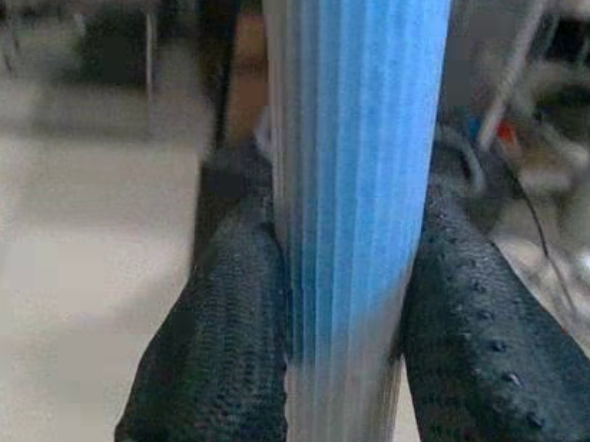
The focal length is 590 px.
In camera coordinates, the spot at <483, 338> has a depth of 6.5 cm.
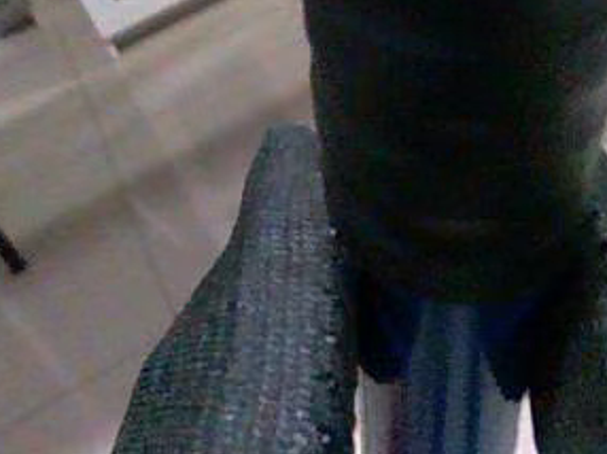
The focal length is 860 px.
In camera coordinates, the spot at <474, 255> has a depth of 6.8 cm.
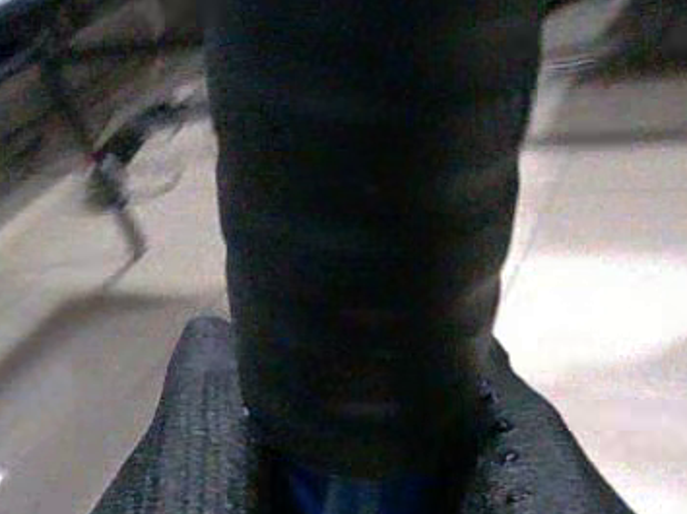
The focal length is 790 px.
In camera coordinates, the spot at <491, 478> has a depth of 6.9 cm.
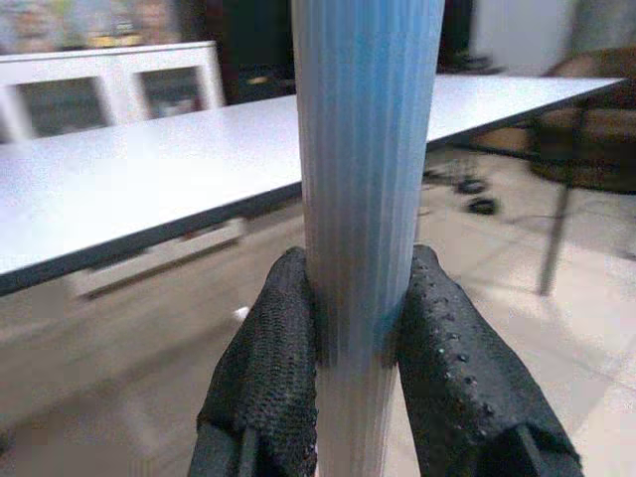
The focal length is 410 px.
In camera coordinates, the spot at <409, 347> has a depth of 7.6 cm.
